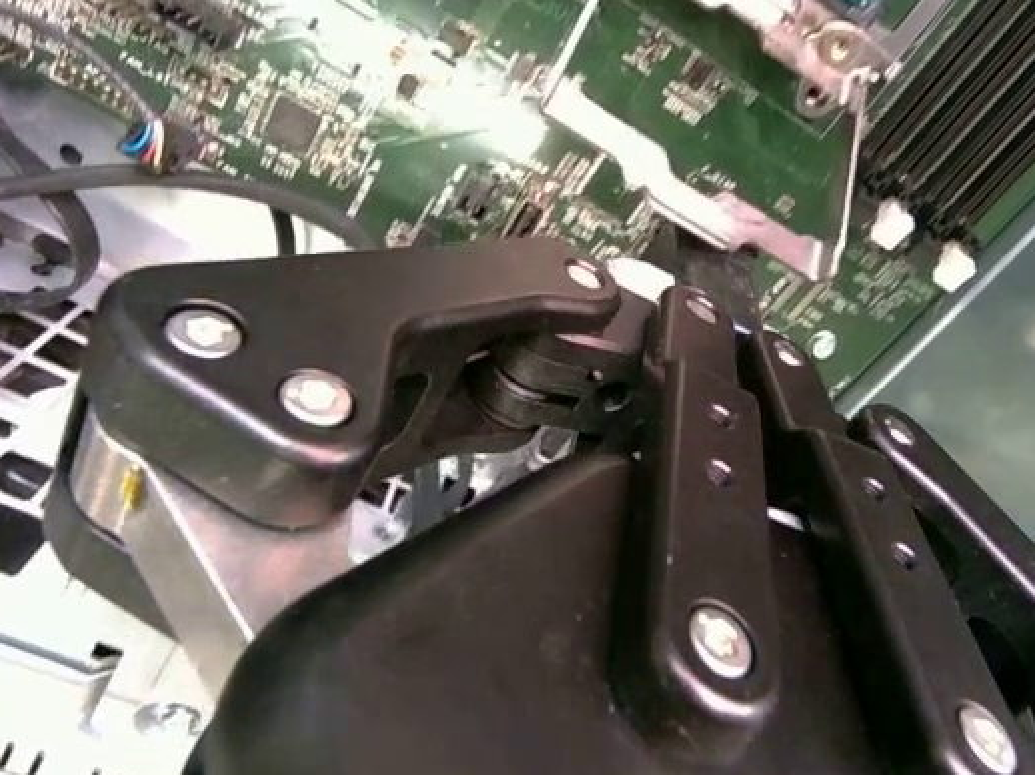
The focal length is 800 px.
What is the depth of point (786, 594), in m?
0.08
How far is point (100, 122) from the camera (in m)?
0.20
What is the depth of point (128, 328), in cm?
6.8
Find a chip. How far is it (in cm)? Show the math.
Pixel: (290, 128)
Endpoints: (270, 116), (315, 138)
Size in pixels = sqrt((315 - 270)^2 + (138 - 116)^2) = 50 px
Actual size: about 1.1 cm
Distance = focal length * actual size / size in pixels = 800 * 1.1 / 50 = 17.6 cm
